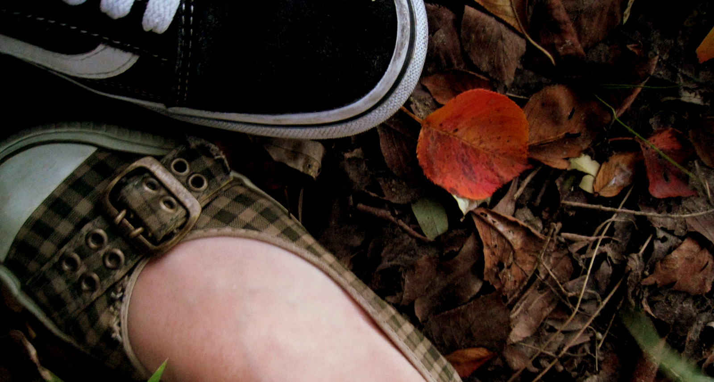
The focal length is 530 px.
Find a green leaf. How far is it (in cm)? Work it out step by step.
Location: (430, 216)
Edge pixels: (421, 199), (441, 234)
Size in the image = √((441 - 421)² + (234 - 199)²) = 40 px
Actual size ≈ 1.7 cm
Depth = focal length × actual size / size in the image = 530 × 1.7 / 40 = 22.5 cm
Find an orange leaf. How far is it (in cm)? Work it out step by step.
Location: (473, 143)
Edge pixels: (425, 173), (523, 115)
Size in the image = √((523 - 425)² + (173 - 115)²) = 114 px
Actual size ≈ 4.7 cm
Depth = focal length × actual size / size in the image = 530 × 4.7 / 114 = 21.9 cm
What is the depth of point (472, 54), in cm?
22.3
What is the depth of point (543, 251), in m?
0.227
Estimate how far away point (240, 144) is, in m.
0.220
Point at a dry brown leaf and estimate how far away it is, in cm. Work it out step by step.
Location: (515, 252)
Edge pixels: (472, 216), (561, 281)
Size in the image = √((561 - 472)² + (281 - 216)²) = 110 px
Actual size ≈ 4.7 cm
Depth = focal length × actual size / size in the image = 530 × 4.7 / 110 = 22.6 cm
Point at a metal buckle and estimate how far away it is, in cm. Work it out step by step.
Location: (171, 190)
Edge pixels: (118, 174), (185, 235)
Size in the image = √((185 - 118)² + (235 - 174)²) = 91 px
Actual size ≈ 3.1 cm
Depth = focal length × actual size / size in the image = 530 × 3.1 / 91 = 18.1 cm
